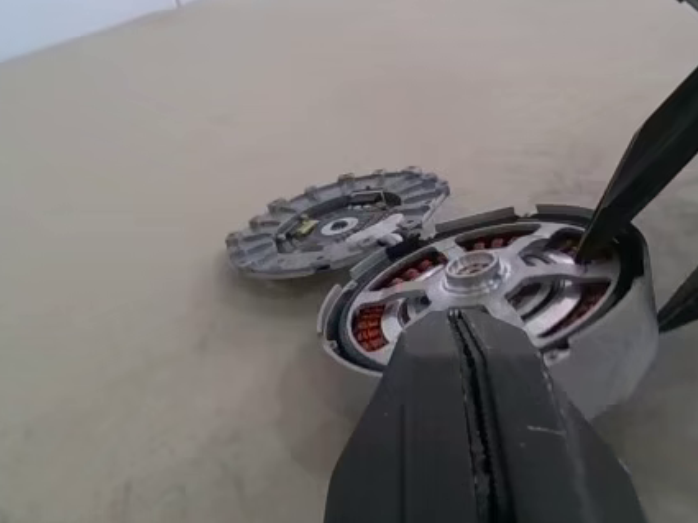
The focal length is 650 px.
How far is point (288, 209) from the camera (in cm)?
26.6
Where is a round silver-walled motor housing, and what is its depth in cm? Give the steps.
Location: (503, 263)
Edge pixels: (353, 268), (656, 326)
Apparent size = √((656 − 353)² + (326 − 268)²) = 309 px
True size ≈ 9.3 cm
Distance = focal length × true size / apparent size = 650 × 9.3 / 309 = 19.6 cm
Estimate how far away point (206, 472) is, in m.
0.173
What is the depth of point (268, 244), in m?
0.248
